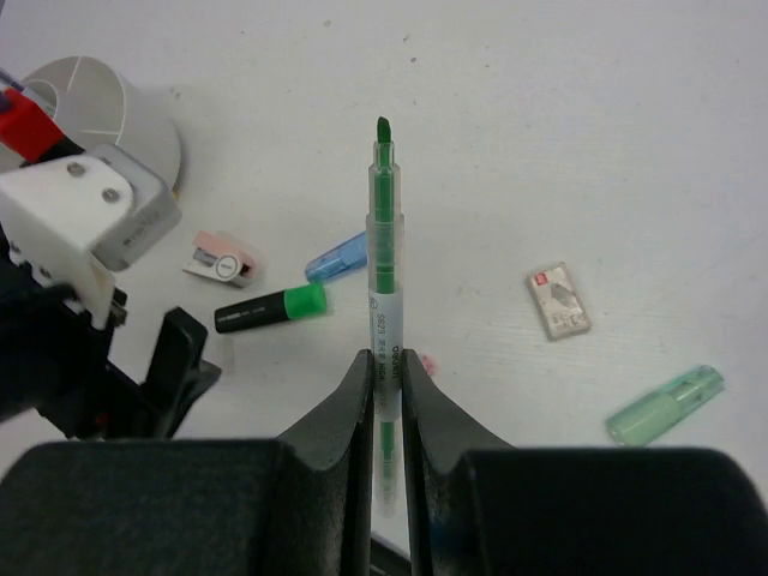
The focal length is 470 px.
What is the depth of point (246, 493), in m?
0.032
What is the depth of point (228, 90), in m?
0.495
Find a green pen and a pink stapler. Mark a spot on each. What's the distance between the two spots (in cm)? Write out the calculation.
Green pen: pixel (385, 221), depth ~ 11.6 cm
Pink stapler: pixel (220, 261), depth ~ 41.8 cm
Difference in the image plane ~ 15.3 cm
Depth difference = 41.8 - 11.6 = 30.2 cm
Distance = sqrt(difference in the image plane**2 + depth difference**2) = sqrt(15.3**2 + 30.2**2) = 33.9 cm
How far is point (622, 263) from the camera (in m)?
0.366
